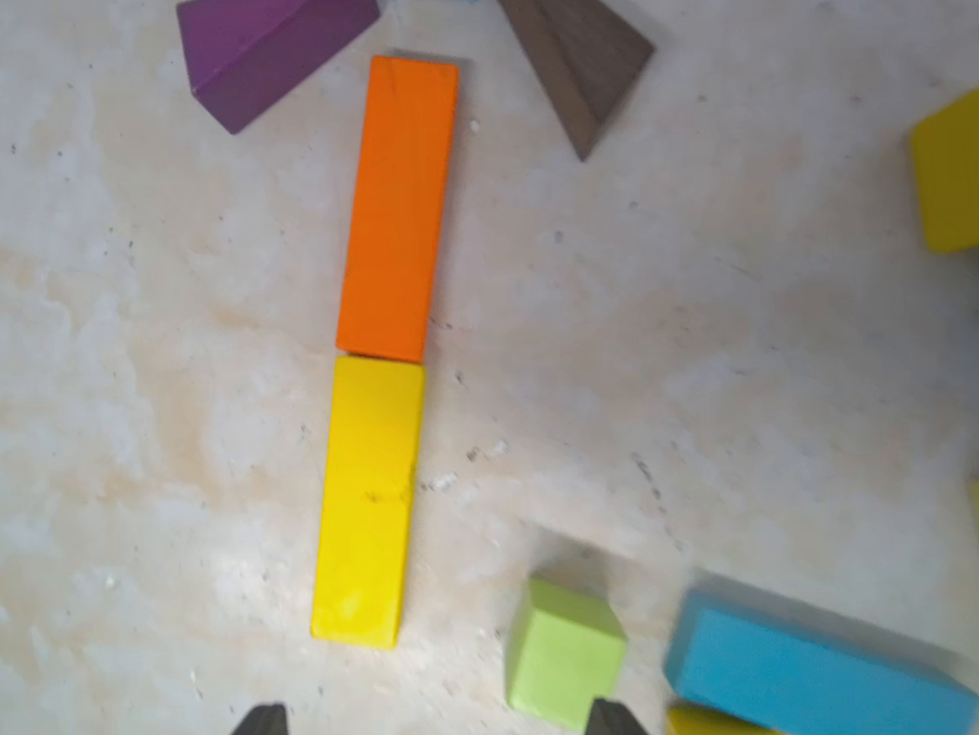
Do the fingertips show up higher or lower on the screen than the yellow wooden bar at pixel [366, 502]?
lower

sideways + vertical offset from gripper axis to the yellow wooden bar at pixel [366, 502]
0.026 metres to the left, 0.025 metres down

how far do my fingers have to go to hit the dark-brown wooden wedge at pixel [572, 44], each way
0.036 metres to the right, 0.099 metres up, 0.123 metres forward

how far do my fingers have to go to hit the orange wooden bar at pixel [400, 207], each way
0.015 metres to the left, 0.057 metres up, 0.123 metres forward

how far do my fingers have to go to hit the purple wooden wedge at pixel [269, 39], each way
0.054 metres to the left, 0.102 metres up, 0.136 metres forward

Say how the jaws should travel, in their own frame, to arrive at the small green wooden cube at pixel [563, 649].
0.035 metres to the right, 0.051 metres down, 0.057 metres forward

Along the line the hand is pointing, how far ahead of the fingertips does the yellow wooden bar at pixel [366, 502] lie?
about 0.088 metres

